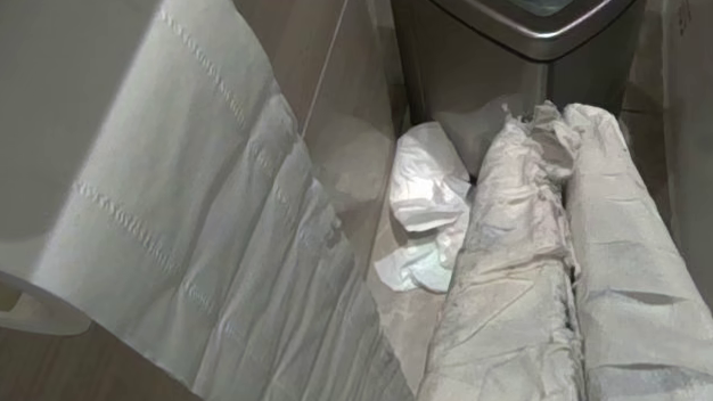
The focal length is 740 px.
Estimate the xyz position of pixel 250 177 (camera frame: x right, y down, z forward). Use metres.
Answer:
(-0.037, -0.009, 0.277)

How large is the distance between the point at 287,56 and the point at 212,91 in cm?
32.5

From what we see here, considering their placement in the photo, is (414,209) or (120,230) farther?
(414,209)

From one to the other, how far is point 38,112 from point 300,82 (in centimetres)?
39.7

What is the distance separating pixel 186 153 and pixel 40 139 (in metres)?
0.045

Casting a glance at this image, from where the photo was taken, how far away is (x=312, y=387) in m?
0.365

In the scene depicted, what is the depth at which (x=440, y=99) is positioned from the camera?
812 mm

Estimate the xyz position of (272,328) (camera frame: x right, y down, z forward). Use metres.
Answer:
(-0.032, 0.052, 0.314)

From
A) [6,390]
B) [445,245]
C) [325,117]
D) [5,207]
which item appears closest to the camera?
[5,207]

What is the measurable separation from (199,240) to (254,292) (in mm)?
48

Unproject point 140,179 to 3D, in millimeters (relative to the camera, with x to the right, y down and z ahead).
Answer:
(-59, -6, 222)

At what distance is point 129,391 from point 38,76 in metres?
0.259

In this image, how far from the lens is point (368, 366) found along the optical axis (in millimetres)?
441

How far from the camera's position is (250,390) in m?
0.303

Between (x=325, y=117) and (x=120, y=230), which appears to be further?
(x=325, y=117)

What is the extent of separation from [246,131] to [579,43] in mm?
429

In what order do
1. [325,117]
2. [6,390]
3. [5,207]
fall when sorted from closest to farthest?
[5,207] < [6,390] < [325,117]

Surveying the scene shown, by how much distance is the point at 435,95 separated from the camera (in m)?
0.813

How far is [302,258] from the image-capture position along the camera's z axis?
0.331 m

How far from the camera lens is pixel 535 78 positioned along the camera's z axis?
2.134ft

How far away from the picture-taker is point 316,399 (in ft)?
1.238

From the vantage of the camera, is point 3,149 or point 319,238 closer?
point 3,149

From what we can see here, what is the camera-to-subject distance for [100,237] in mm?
208
